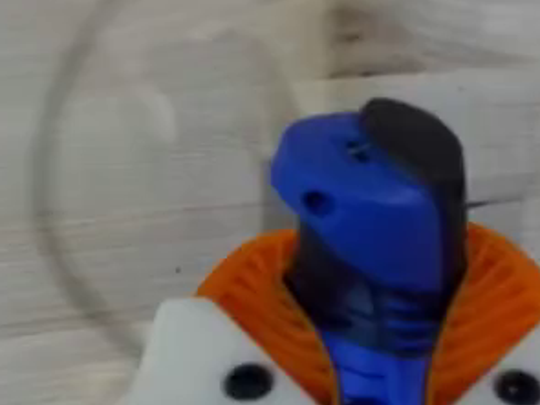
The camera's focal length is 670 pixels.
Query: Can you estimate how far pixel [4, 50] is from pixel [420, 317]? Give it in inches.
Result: approx. 7.1 inches
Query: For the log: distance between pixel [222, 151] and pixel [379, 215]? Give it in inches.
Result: approx. 4.7 inches
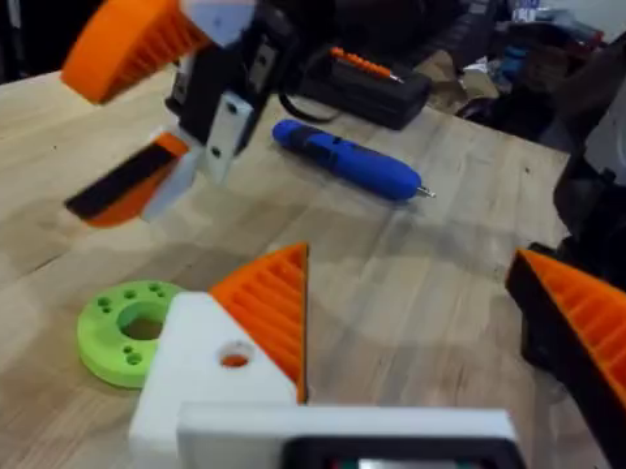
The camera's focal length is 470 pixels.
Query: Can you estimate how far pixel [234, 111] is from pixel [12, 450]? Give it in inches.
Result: approx. 9.1 inches
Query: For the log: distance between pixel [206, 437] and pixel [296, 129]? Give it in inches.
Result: approx. 22.2 inches
